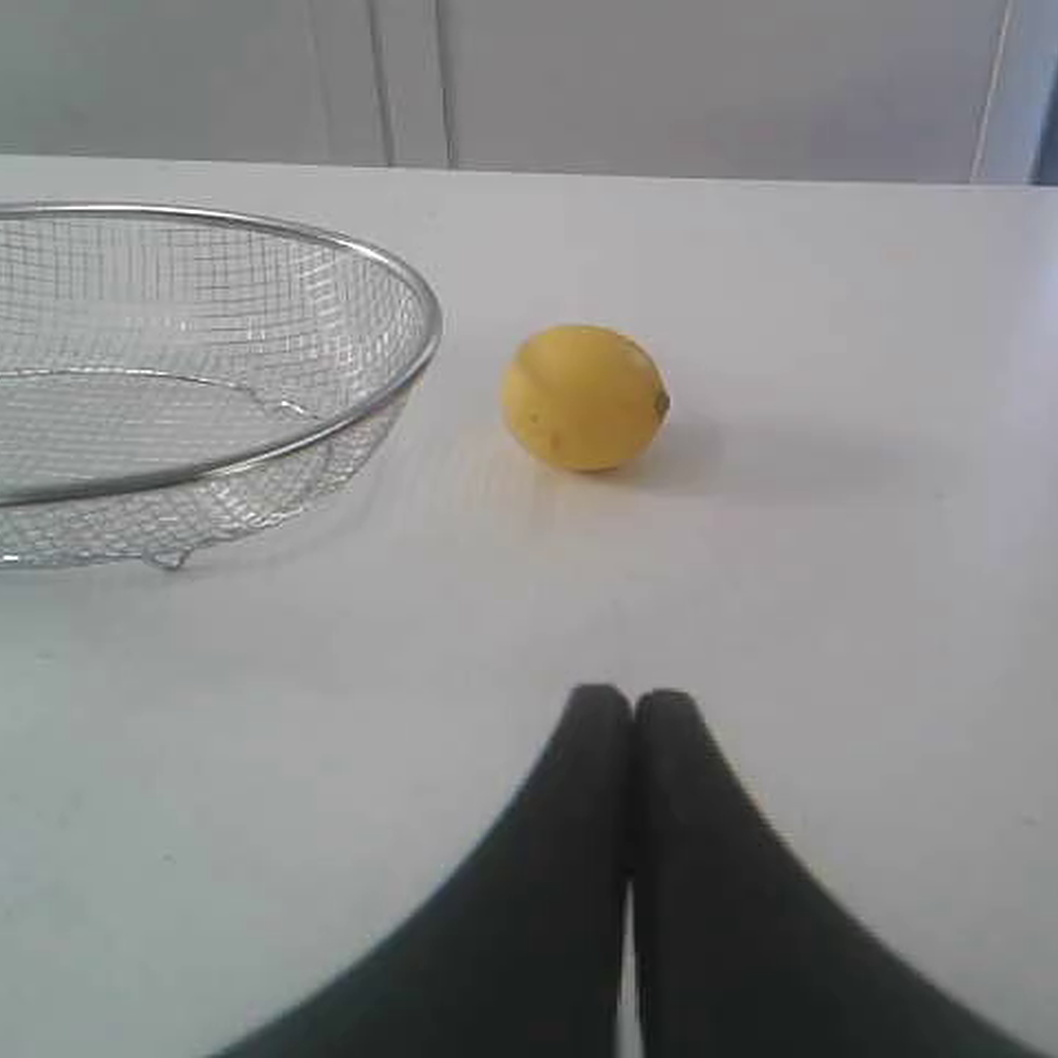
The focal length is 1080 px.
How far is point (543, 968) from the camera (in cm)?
6.7
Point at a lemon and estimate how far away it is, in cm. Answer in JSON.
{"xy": [583, 391], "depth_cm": 41.7}
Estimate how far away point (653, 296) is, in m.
0.552
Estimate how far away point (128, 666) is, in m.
0.345
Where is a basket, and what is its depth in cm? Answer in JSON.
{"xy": [157, 375], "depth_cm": 48.7}
